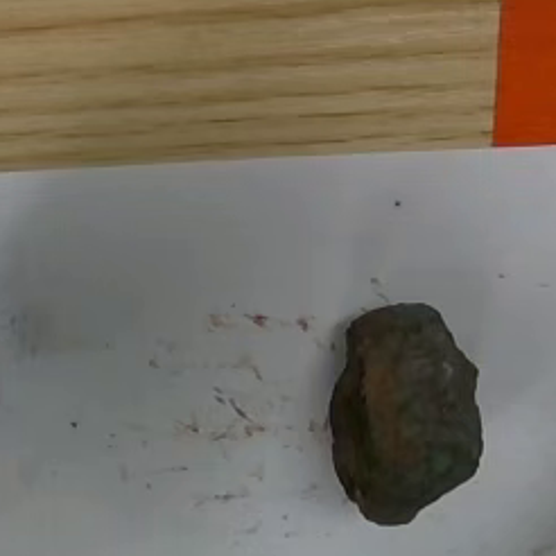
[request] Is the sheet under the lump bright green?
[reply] No, it's whitish grey.
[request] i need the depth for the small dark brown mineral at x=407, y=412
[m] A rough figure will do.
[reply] 0.12 metres
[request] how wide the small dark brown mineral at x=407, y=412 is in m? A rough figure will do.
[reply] 0.02 metres
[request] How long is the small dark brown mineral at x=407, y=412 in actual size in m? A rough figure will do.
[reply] 0.03 metres
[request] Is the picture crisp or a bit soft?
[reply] A bit soft and blurry.
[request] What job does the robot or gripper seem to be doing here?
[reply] It may be about to pick up the dark, rock-like lump, but no action is clearly under way.
